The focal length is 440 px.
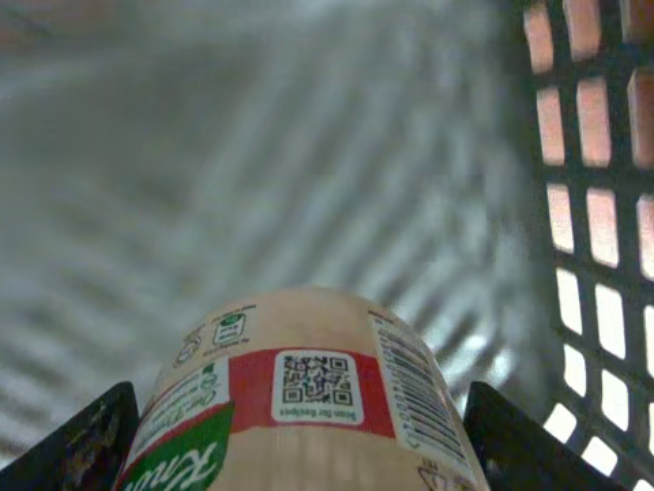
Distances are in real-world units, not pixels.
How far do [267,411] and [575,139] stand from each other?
150 mm

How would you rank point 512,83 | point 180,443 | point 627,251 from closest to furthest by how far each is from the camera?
point 180,443
point 627,251
point 512,83

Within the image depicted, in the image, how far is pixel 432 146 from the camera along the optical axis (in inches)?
7.69

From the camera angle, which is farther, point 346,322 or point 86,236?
point 86,236

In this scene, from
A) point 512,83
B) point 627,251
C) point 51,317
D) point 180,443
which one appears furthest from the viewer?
point 51,317

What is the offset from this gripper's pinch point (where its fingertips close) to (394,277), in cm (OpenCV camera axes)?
(3.6, -1.9, 11.5)

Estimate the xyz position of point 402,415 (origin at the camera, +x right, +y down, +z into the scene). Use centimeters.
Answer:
(1.1, 2.4, 6.4)

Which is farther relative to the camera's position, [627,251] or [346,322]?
[627,251]

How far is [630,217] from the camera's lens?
0.468ft

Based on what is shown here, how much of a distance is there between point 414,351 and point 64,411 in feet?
0.702

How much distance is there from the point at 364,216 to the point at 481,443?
0.446 ft

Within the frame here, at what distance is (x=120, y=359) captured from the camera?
0.215 metres

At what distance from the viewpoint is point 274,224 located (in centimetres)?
20.1

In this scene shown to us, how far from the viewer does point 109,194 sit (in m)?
0.196

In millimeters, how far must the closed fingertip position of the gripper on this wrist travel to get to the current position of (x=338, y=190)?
120

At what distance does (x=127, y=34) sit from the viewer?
17.9 cm

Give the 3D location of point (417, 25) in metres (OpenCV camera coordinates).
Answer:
(0.037, -0.091, 0.183)

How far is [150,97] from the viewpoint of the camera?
0.187 m

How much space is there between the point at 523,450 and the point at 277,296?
0.163ft

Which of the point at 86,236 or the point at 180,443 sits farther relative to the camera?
the point at 86,236

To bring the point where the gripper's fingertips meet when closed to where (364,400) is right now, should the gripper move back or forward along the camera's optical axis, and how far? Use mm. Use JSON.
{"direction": "back", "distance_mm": 31}

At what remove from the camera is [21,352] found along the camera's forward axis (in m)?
0.213

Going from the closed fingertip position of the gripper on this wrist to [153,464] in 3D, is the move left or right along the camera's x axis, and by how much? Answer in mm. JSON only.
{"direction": "left", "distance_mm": 21}

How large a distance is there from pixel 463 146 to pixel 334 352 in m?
0.150

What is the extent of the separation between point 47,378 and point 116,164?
117 mm

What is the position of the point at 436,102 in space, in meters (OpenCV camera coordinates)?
(0.047, -0.061, 0.191)

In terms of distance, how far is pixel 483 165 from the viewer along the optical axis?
198 mm
